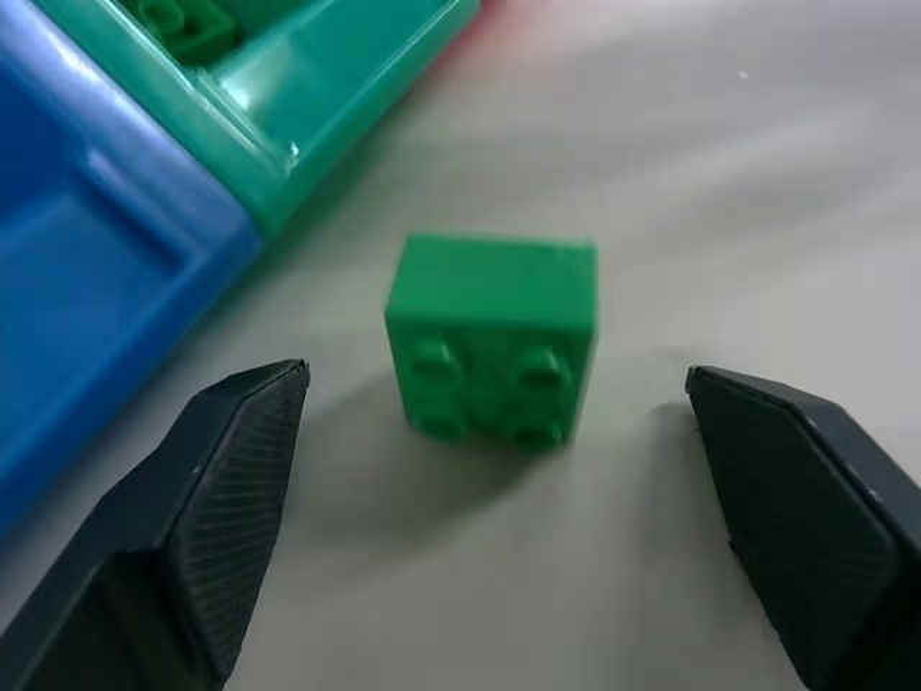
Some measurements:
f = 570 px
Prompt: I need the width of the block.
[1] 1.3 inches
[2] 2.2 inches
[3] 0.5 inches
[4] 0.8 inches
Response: 1

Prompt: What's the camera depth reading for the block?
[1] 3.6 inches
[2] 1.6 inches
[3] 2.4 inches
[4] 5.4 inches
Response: 1

